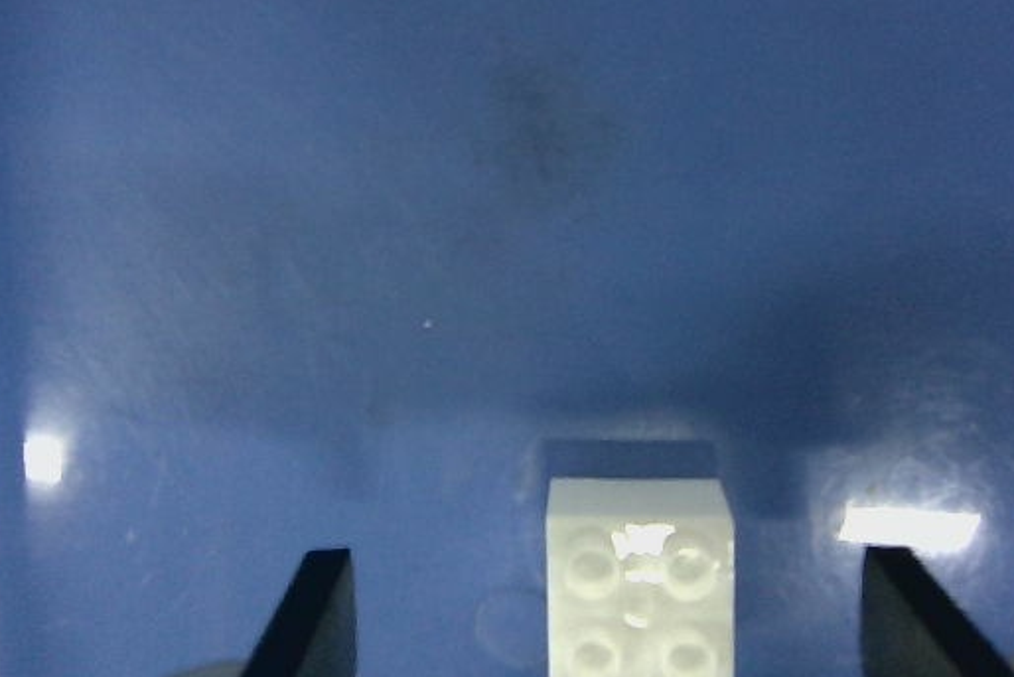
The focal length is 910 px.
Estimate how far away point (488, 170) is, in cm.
19.9
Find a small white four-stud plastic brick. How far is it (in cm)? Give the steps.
Pixel: (640, 549)
Opposite edges: (549, 586), (732, 586)
Apparent size = 732 - 549 = 183 px
Real size ≈ 3.5 cm
Depth = focal length · real size / apparent size = 910 · 3.5 / 183 = 17.4 cm
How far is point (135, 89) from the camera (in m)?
0.202
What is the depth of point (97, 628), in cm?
21.4
